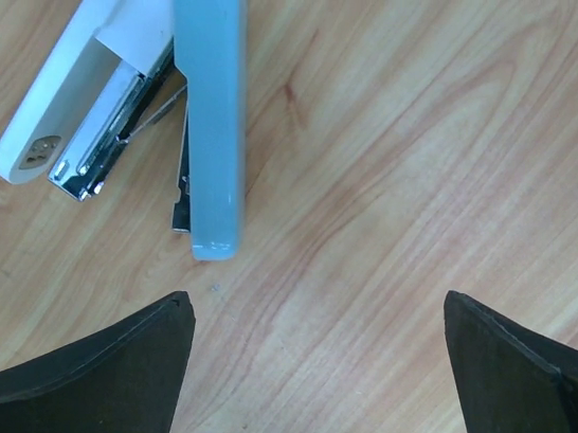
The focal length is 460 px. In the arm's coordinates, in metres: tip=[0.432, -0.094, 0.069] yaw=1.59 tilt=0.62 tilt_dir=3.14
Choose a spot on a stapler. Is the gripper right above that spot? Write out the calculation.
Stapler: pixel (131, 40)
Where the gripper would land: (304, 261)
Gap right in the picture ~ -0.056 m
Gap up in the picture ~ 0.085 m
Picture right, in the arm's axes = (cos(yaw), sin(yaw)) = (cos(1.59), sin(1.59)) = (-0.019, 1.000)
Picture up, in the arm's axes = (-sin(yaw), cos(yaw)) = (-1.000, -0.019)
Move = gap right * picture right + gap up * picture up = -0.056 * (-0.019, 1.000) + 0.085 * (-1.000, -0.019) = (-0.084, -0.058) m
Target = tip + move = (0.432, -0.094) + (-0.084, -0.058) = (0.348, -0.152) m
Distance to move = sqrt((-0.084)**2 + (-0.058)**2) = 0.102 m
Lined up (within 0.02 m)? 0.102 >= 0.02, so no
